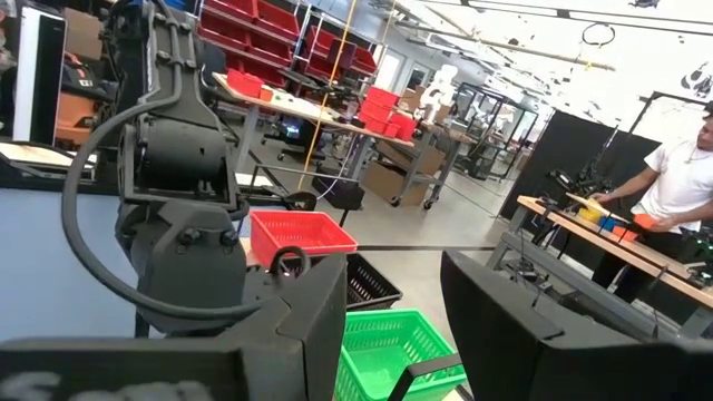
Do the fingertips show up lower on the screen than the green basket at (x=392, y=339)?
no
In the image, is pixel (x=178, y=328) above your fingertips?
no
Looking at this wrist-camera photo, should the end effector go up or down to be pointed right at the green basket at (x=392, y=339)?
down
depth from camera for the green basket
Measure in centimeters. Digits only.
47.7
